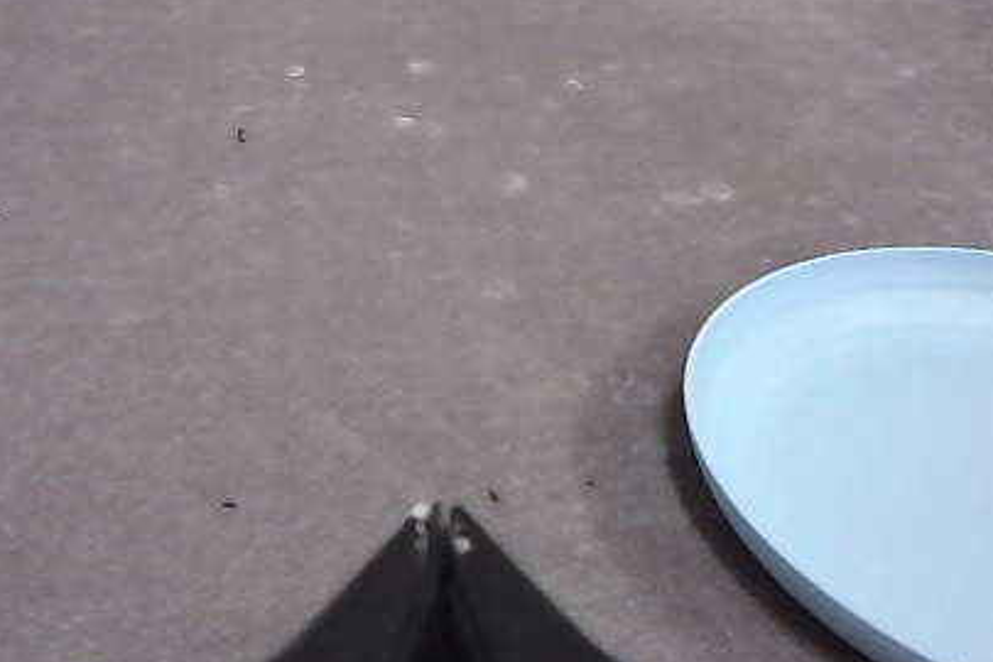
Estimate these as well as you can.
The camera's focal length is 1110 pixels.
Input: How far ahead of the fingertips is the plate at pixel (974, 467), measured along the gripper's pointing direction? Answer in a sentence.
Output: In the pointing direction, the distance still to close between the jaws and the plate at pixel (974, 467) is 171 millimeters.
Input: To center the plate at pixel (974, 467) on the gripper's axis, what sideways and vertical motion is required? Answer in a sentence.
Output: Aligning the claw with the plate at pixel (974, 467) in the end effector's frame takes 153 millimeters right and 80 millimeters down.
